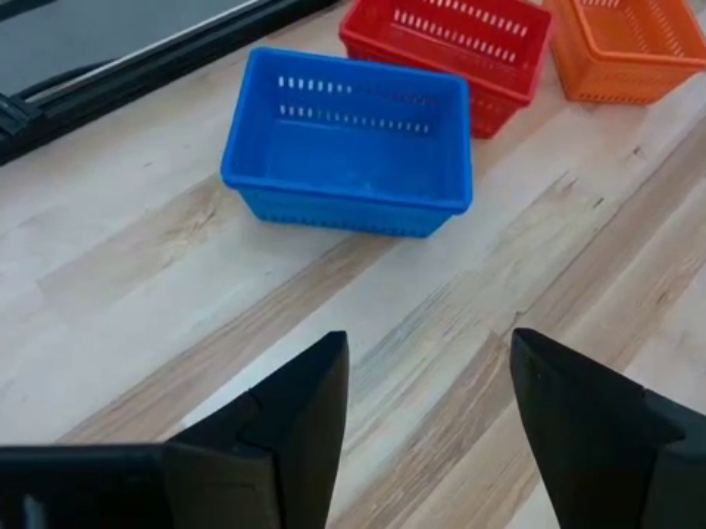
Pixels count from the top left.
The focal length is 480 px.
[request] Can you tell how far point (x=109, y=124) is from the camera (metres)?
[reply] 0.381 m
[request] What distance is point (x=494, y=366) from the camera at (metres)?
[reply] 0.317 m
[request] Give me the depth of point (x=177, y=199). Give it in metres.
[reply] 0.355 m
